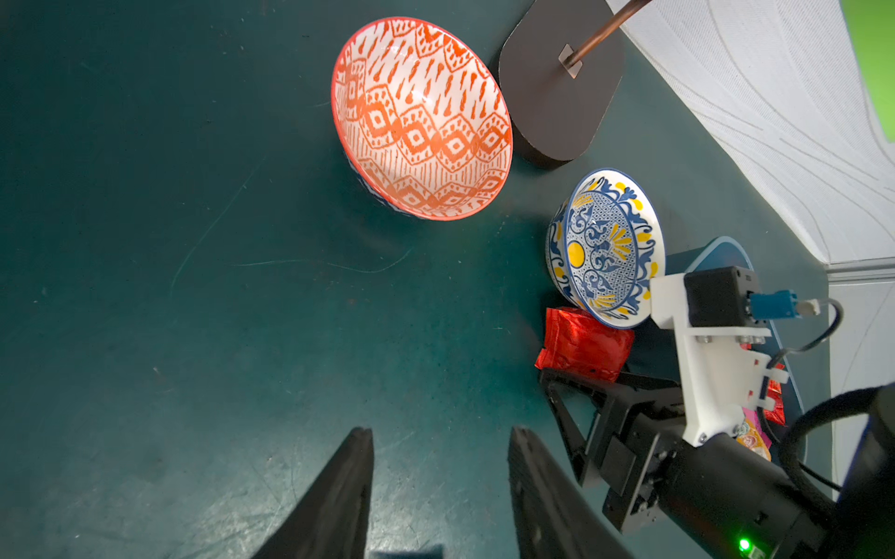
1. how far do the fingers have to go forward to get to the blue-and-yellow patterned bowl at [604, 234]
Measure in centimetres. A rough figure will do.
20 cm
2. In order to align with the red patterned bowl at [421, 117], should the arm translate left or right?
Left
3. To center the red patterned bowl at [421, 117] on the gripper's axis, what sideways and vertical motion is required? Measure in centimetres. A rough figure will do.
Left by 2 cm and up by 8 cm
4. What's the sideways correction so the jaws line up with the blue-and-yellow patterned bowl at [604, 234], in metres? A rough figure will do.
Right by 0.14 m
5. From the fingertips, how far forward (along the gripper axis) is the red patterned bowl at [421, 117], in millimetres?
181 mm
